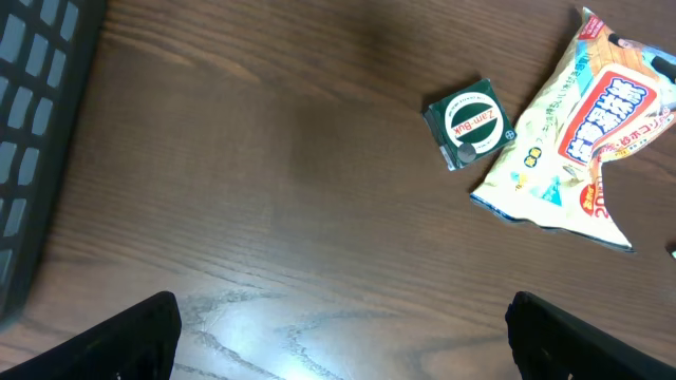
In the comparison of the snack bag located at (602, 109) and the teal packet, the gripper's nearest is the teal packet.
